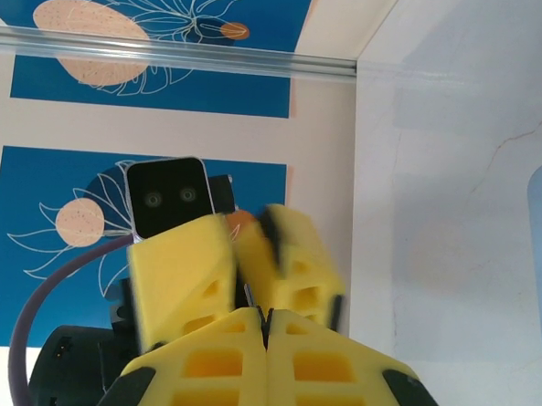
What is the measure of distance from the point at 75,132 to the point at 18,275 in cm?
32.3

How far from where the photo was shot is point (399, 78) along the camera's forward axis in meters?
0.544

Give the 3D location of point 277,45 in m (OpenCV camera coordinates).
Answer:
(0.013, -0.340, 0.768)

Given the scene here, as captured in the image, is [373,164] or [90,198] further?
[90,198]

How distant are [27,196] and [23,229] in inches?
2.76

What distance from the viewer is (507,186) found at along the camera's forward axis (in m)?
0.314

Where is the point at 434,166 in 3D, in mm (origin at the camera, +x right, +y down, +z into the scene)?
(196, -44, 433)

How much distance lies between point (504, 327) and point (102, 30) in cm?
84.4

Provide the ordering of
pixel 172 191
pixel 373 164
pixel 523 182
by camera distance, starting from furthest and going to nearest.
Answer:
pixel 373 164 > pixel 523 182 > pixel 172 191

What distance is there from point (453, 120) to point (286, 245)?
14.67 inches

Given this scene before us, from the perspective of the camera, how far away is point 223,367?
2.84 inches

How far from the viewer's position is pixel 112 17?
2.279 ft

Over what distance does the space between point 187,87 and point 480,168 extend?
64.0cm

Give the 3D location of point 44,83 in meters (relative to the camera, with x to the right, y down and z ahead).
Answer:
(-0.500, -0.264, 0.772)

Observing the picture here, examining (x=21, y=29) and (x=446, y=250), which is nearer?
(x=446, y=250)

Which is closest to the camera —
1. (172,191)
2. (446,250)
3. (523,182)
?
(172,191)

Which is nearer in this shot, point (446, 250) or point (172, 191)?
point (172, 191)

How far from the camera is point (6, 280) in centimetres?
72.5

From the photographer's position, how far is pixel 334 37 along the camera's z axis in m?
0.728

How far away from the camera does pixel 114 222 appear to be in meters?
0.757

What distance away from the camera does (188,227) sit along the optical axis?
4.04 inches

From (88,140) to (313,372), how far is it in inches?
32.53

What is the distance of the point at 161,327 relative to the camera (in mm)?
97
